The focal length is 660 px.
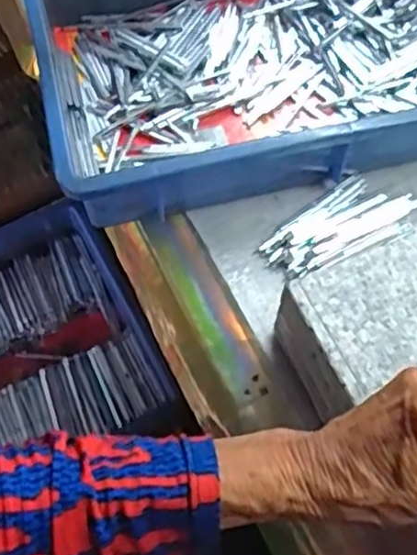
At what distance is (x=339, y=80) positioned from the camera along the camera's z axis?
0.607 meters

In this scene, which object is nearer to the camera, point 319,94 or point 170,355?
point 170,355

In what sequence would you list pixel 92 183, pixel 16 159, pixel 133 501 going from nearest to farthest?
pixel 133 501, pixel 92 183, pixel 16 159

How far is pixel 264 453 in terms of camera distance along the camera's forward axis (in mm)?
341

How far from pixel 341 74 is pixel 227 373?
0.304 meters

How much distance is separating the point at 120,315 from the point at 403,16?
43.9cm

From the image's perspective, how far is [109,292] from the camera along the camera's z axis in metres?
0.788

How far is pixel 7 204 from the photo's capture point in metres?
0.850

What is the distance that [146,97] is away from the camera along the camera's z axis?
23.16 inches

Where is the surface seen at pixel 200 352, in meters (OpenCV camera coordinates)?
(-0.006, 0.054, 0.514)

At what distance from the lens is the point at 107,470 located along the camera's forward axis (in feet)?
1.088

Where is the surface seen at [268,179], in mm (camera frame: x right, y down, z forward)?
(49, -80, 537)

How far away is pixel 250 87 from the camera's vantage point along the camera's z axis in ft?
1.983

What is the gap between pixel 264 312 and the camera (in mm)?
497

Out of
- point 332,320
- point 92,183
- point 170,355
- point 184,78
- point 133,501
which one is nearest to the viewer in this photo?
point 133,501

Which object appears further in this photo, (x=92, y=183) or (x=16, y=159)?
(x=16, y=159)

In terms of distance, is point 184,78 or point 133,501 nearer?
point 133,501

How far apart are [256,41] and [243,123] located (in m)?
0.101

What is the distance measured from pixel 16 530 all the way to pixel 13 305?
50.1cm

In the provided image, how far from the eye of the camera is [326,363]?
1.358 feet

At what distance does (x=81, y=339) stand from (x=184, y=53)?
36.2 centimetres

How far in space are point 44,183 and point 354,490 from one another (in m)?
0.664

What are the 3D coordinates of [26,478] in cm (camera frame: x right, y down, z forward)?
(-8.5, 9.2, 32.5)
